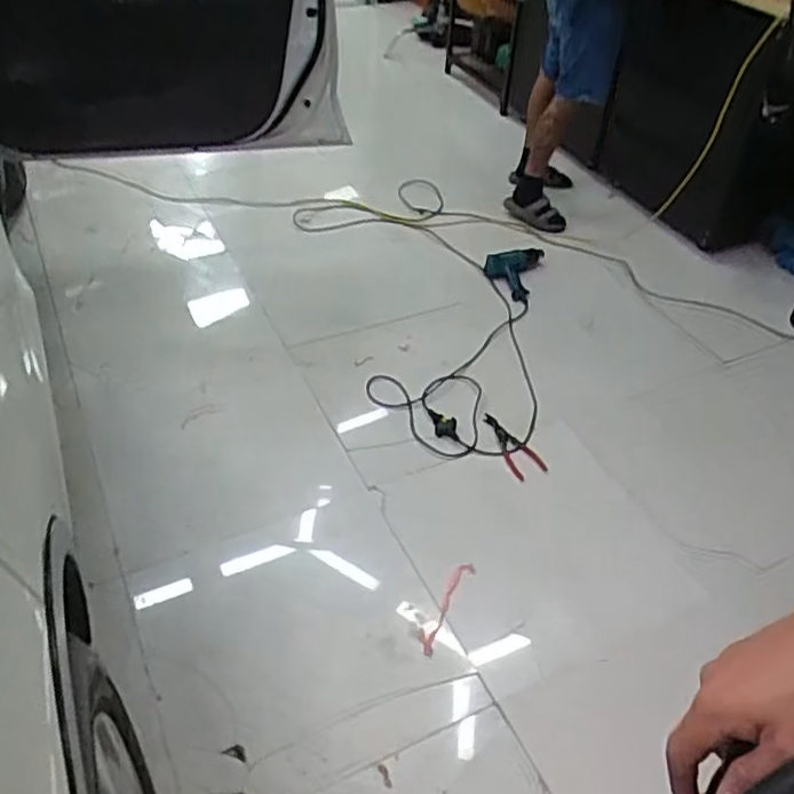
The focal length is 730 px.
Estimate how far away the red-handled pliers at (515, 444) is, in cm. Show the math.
Edge pixels: (484, 414), (547, 472)
Actual size parallel to the image plane ≈ 22.5 cm
Size in pixels = √((547 - 484)² + (472 - 414)²) = 86 px
Depth = focal length · actual size / size in pixels = 730 · 22.5 / 86 = 191.0 cm
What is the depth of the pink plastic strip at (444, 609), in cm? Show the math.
Edge pixels: (469, 563), (423, 652)
Actual size parallel to the image plane ≈ 21.8 cm
Size in pixels = √((469 - 423)² + (652 - 563)²) = 100 px
Depth = focal length · actual size / size in pixels = 730 · 21.8 / 100 = 159.1 cm
